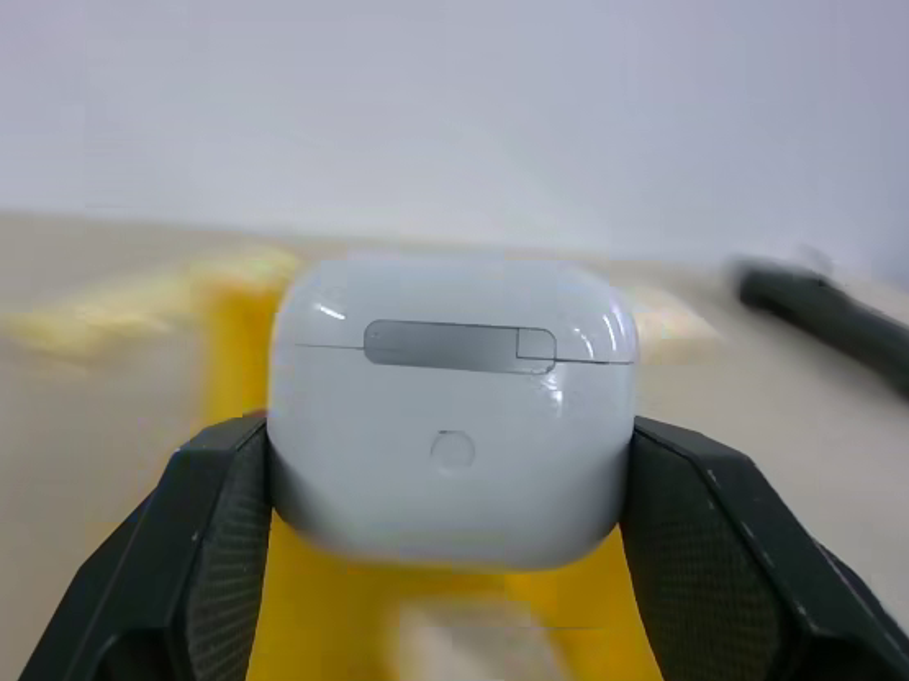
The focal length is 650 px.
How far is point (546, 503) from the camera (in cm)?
8.7
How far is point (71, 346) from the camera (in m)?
0.351
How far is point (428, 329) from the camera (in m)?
0.086
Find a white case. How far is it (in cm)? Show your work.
Pixel: (452, 398)
Endpoints: (271, 400), (632, 419)
Apparent size = sqrt((632 - 271)**2 + (419 - 400)**2) = 361 px
Physical size ~ 5.0 cm
Depth = focal length * physical size / apparent size = 650 * 5.0 / 361 = 9.0 cm
